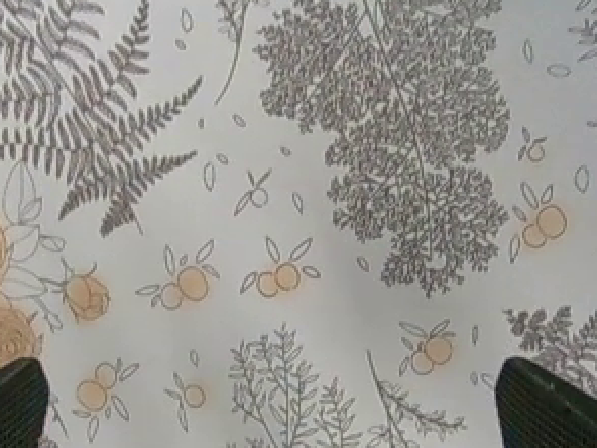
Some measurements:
What's the distance from my viewpoint to the spot at pixel column 442, row 331? Measure in centimeters. Round it. -> 28 centimeters
Estimate the camera's range to the spot at pixel column 525, row 75. Measure in centimeters. Round it. -> 28 centimeters
what depth is the spot at pixel column 529, row 5 at
Measure in centimeters. Round it. -> 28 centimeters
For this image, determine the depth of the spot at pixel column 281, row 156. Measure in centimeters. Round it. -> 30 centimeters
Estimate the true distance between the spot at pixel column 281, row 156 and the spot at pixel column 529, row 5. Measure in centimeters. Round it. -> 10 centimeters
How far is the spot at pixel column 384, row 122 from the spot at pixel column 513, row 184? Measure in centimeters. Round it. -> 5 centimeters
